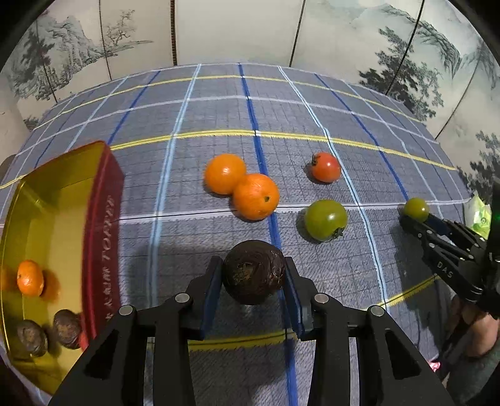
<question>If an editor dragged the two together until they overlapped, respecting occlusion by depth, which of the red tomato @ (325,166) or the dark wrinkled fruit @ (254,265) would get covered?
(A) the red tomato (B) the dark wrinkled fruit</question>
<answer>(A) the red tomato</answer>
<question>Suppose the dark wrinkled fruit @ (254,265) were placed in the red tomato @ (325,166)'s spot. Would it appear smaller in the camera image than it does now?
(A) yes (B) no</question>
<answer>(A) yes</answer>
